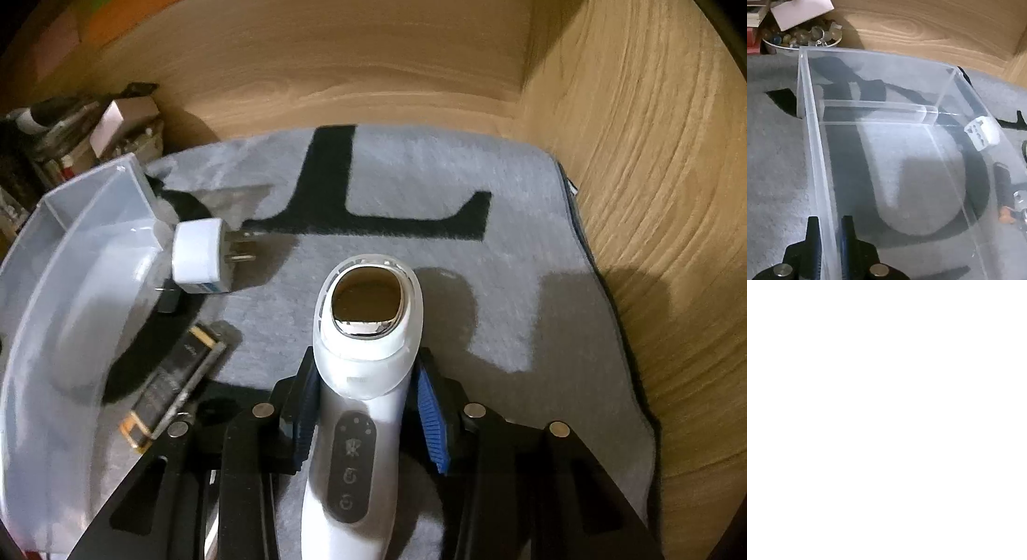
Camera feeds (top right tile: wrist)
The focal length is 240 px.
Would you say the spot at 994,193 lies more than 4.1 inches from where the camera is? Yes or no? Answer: Yes
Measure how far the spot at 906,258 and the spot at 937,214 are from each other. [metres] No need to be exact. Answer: They're about 0.05 metres apart.
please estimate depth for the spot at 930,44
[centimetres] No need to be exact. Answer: 42 centimetres, roughly.
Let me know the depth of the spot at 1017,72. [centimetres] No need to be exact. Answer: That's 48 centimetres.
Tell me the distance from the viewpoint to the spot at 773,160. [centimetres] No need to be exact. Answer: Its depth is about 18 centimetres.
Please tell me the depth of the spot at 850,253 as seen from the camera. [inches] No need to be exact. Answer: Its depth is about 3 inches.
